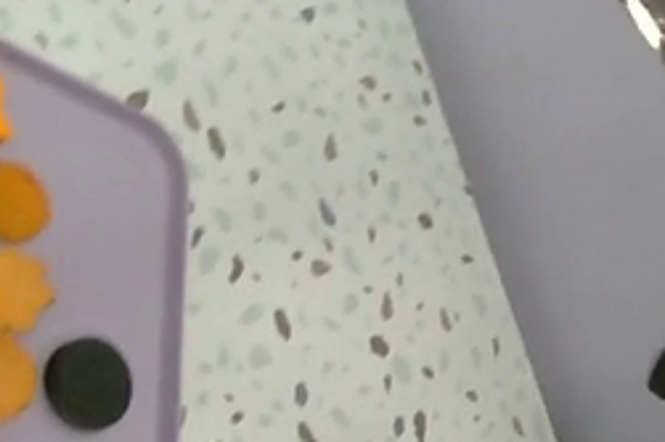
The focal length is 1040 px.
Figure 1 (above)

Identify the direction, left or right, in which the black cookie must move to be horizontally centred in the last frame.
Right.
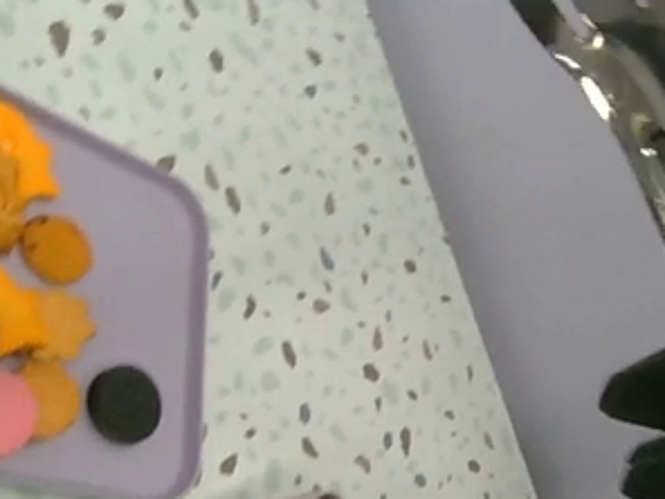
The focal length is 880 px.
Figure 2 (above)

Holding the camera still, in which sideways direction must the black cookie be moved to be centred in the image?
Right.
